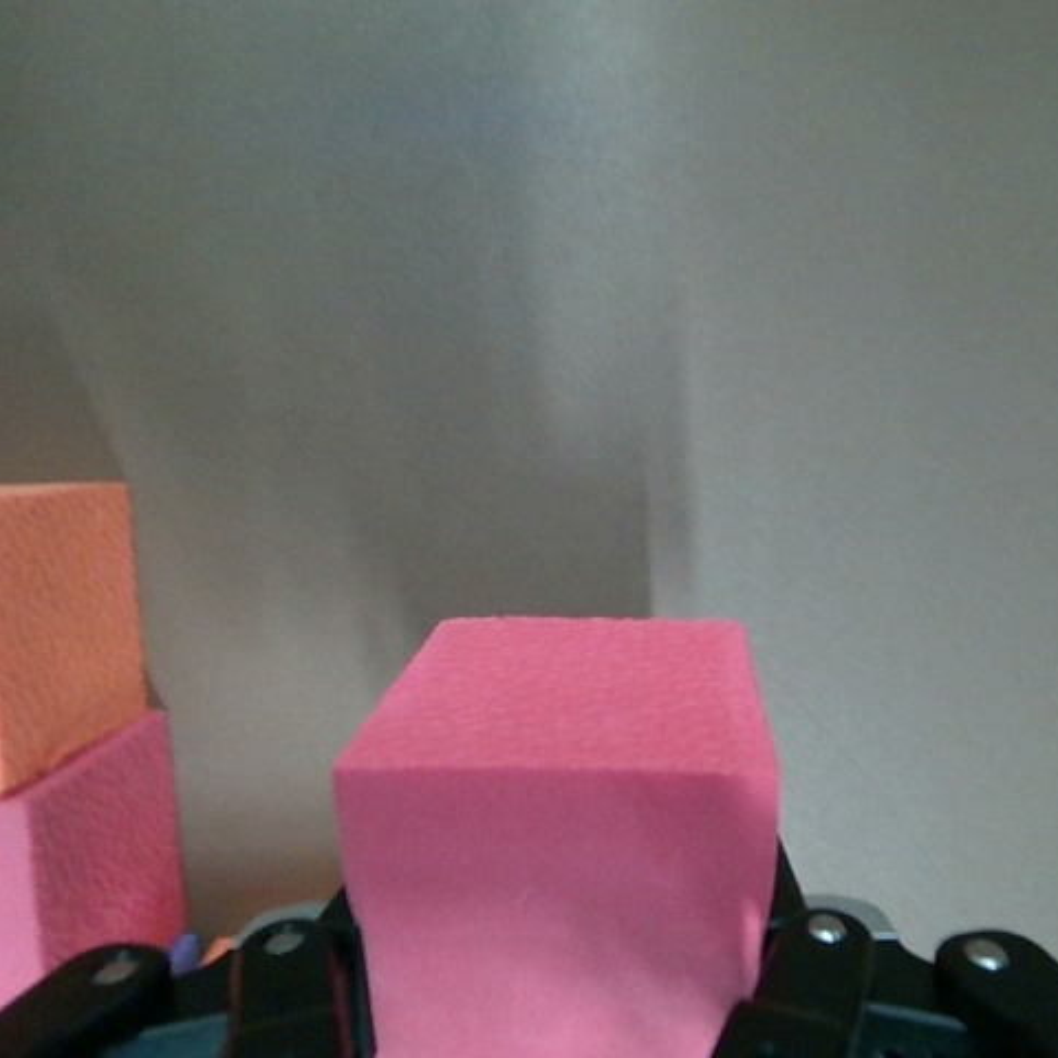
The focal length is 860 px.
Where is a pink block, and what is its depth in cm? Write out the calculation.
Pixel: (556, 792)
Edges: (342, 837), (774, 837)
Size in the image = 774 - 342 = 432 px
Physical size ≈ 5.5 cm
Depth = focal length * physical size / size in the image = 860 * 5.5 / 432 = 10.9 cm
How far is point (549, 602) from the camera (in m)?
0.231
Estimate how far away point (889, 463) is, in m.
0.237
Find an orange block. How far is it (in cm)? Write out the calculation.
Pixel: (31, 583)
Edges: (36, 486), (36, 774)
Size in the image = 774 - 486 = 288 px
Physical size ≈ 6.0 cm
Depth = focal length * physical size / size in the image = 860 * 6.0 / 288 = 17.9 cm
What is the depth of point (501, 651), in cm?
14.3
